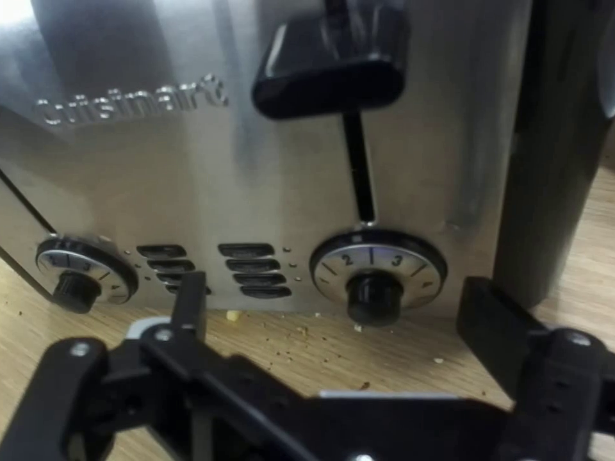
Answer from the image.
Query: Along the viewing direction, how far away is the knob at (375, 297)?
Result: ~17.1 centimetres.
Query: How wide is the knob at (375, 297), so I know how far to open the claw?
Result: ~1.9 centimetres.
